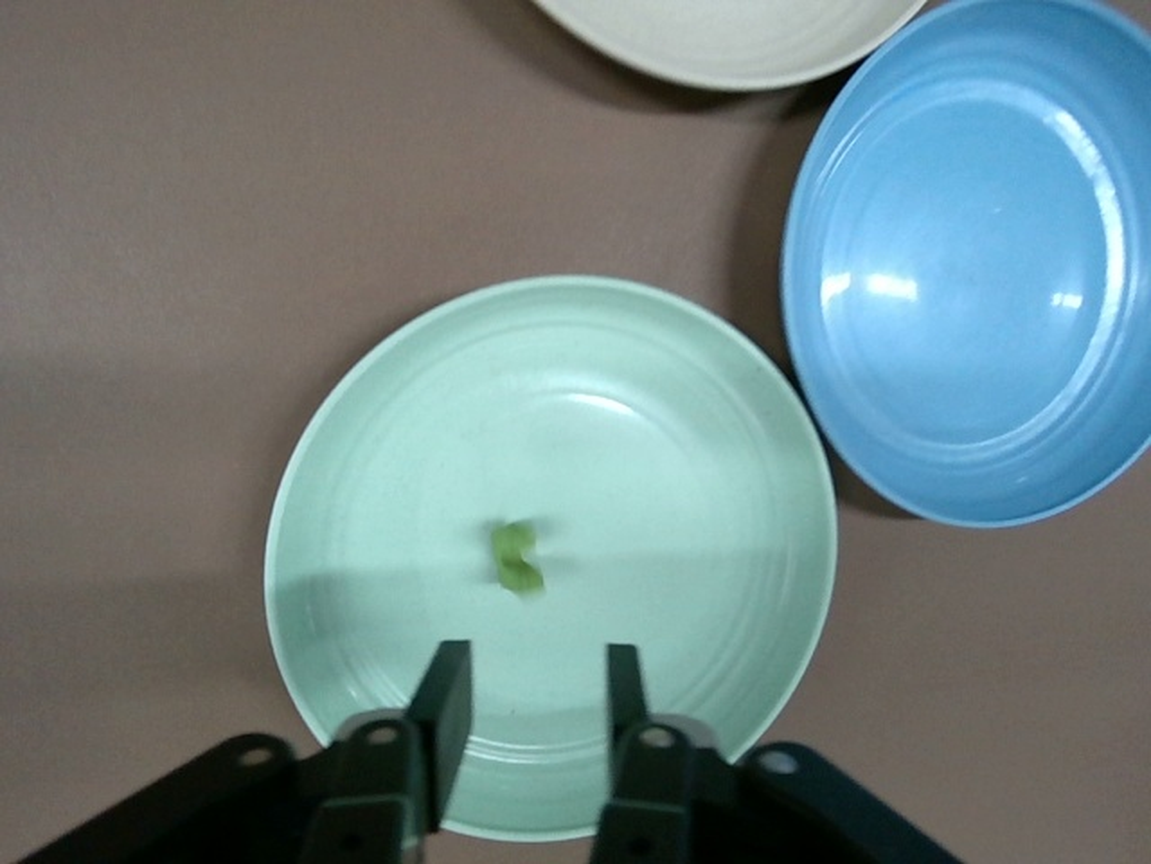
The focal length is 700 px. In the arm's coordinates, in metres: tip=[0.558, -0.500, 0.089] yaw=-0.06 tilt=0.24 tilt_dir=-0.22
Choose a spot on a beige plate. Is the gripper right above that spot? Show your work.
Beige plate: at (720, 54)
Going straight down, the gripper lands at: (496, 586)
Gap right in the picture ≈ 0.080 m
Gap up in the picture ≈ 0.182 m
Picture right, in the arm's axes = (cos(yaw), sin(yaw)) = (cos(-0.06), sin(-0.06)) = (0.998, -0.060)
Picture up, in the arm's axes = (-sin(yaw), cos(yaw)) = (0.060, 0.998)
Move = gap right × picture right + gap up × picture up = 0.080 × (0.998, -0.060) + 0.182 × (0.060, 0.998) = (0.091, 0.177) m
New position = tip + move = (0.558, -0.500) + (0.091, 0.177) = (0.649, -0.323) m
Length of the move = √(0.091² + 0.177²) = 0.199 m
Lined up (within 0.02 m)? 0.199 ≥ 0.02, so no
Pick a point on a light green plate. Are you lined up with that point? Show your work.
Light green plate: at (362, 468)
Going straight down, the gripper lands at: (496, 586)
Gap right in the picture ≈ -0.043 m
Gap up in the picture ≈ 0.046 m
Picture right, in the arm's axes = (cos(yaw), sin(yaw)) = (cos(-0.06), sin(-0.06)) = (0.998, -0.060)
Picture up, in the arm's axes = (-sin(yaw), cos(yaw)) = (0.060, 0.998)
Move = gap right × picture right + gap up × picture up = -0.043 × (0.998, -0.060) + 0.046 × (0.060, 0.998) = (-0.040, 0.048) m
New position = tip + move = (0.558, -0.500) + (-0.040, 0.048) = (0.518, -0.452) m
Length of the move = √((-0.040)² + 0.048²) = 0.062 m
Lined up (within 0.02 m)? 0.062 ≥ 0.02, so no
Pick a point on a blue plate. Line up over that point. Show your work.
Blue plate: at (1079, 108)
Going straight down, the gripper lands at: (496, 586)
Gap right in the picture ≈ 0.227 m
Gap up in the picture ≈ 0.172 m
Picture right, in the arm's axes = (cos(yaw), sin(yaw)) = (cos(-0.06), sin(-0.06)) = (0.998, -0.060)
Picture up, in the arm's axes = (-sin(yaw), cos(yaw)) = (0.060, 0.998)
Move = gap right × picture right + gap up × picture up = 0.227 × (0.998, -0.060) + 0.172 × (0.060, 0.998) = (0.237, 0.158) m
New position = tip + move = (0.558, -0.500) + (0.237, 0.158) = (0.795, -0.342) m
Length of the move = √(0.237² + 0.158²) = 0.285 m
Lined up already (within 0.02 m)? 0.285 ≥ 0.02, so no
